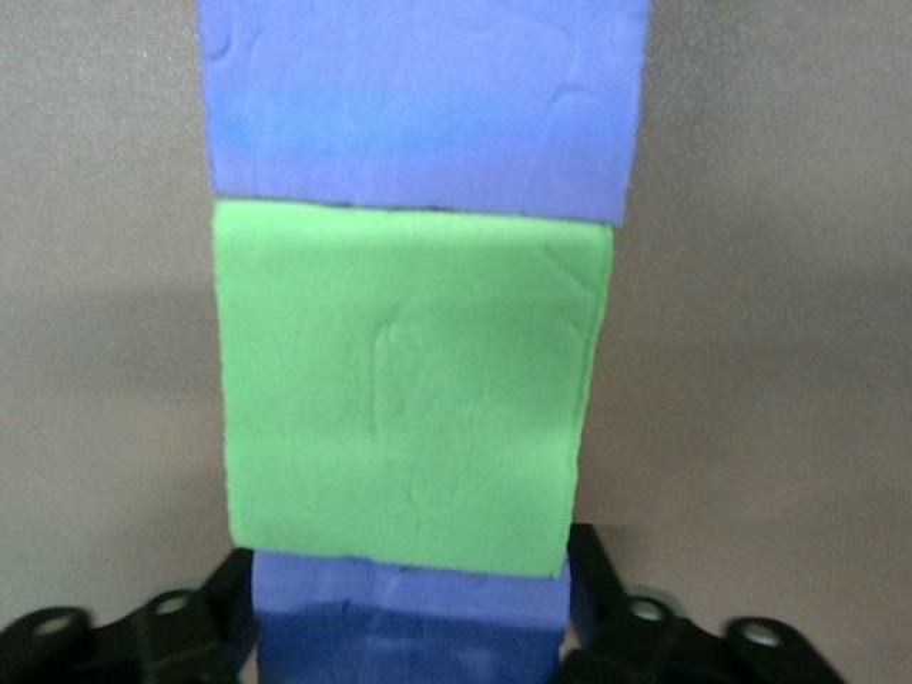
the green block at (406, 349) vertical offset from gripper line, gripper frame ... up 7 cm
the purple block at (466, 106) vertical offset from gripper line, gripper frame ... up 10 cm
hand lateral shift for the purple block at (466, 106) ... right 1 cm
